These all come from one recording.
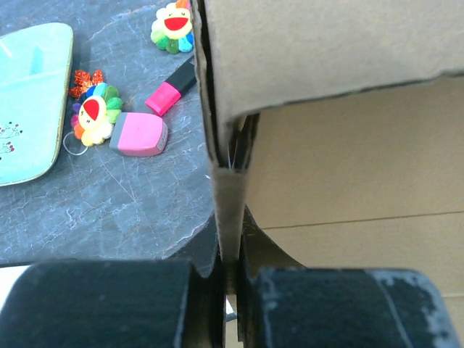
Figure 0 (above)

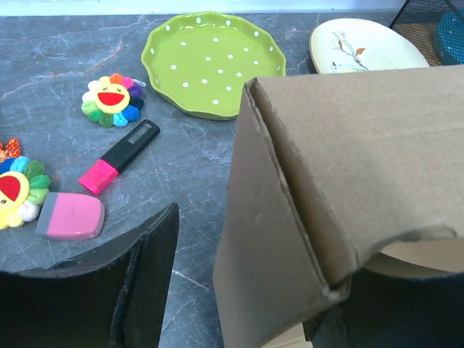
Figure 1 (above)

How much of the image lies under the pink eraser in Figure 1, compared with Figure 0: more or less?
less

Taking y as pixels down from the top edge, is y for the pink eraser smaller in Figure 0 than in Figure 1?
yes

